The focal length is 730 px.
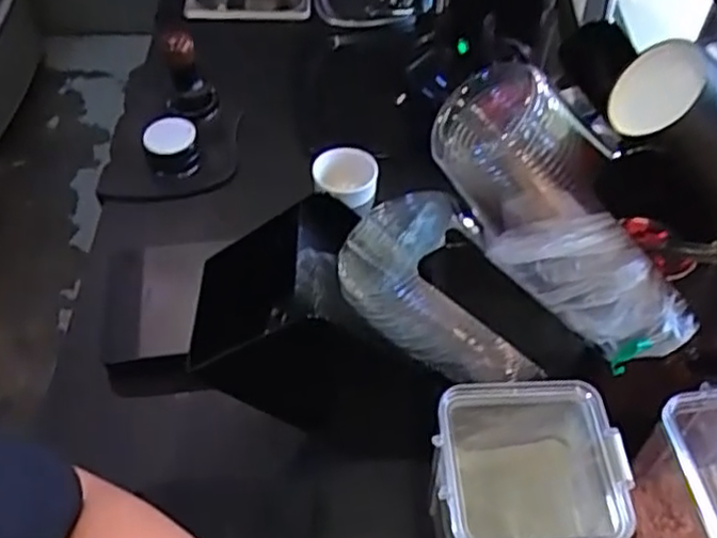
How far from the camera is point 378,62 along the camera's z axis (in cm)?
103.0

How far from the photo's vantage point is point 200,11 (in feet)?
3.253

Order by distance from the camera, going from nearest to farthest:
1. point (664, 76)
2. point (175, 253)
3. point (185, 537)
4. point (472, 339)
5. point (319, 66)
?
1. point (185, 537)
2. point (664, 76)
3. point (472, 339)
4. point (175, 253)
5. point (319, 66)

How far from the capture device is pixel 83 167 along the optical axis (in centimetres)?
201.9

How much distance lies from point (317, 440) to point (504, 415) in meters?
0.173

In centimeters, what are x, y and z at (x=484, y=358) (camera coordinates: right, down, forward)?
(8.5, 5.9, 48.5)

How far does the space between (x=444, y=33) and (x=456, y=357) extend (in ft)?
1.763

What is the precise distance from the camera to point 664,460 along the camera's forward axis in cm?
56.5

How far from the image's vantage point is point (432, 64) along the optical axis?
35.42 inches

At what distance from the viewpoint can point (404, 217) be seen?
0.497 metres

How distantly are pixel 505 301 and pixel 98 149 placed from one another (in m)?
1.809

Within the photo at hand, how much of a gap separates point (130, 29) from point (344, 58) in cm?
169.4

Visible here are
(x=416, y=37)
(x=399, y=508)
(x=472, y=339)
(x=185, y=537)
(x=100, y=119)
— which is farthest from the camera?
(x=100, y=119)

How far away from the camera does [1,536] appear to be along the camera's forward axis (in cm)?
28.0

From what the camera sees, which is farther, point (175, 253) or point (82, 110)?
point (82, 110)

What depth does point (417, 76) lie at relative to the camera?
0.930 meters

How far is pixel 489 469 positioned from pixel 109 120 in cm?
186.3

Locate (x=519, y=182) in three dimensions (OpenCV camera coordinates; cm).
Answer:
(8.6, -4.7, 38.9)

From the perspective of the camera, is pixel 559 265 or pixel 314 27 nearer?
pixel 559 265

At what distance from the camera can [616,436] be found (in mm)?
459

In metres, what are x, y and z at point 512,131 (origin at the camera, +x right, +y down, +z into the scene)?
(0.077, -0.069, 0.363)

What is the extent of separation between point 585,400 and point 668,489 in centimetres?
15.9

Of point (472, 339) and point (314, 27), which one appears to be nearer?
point (472, 339)
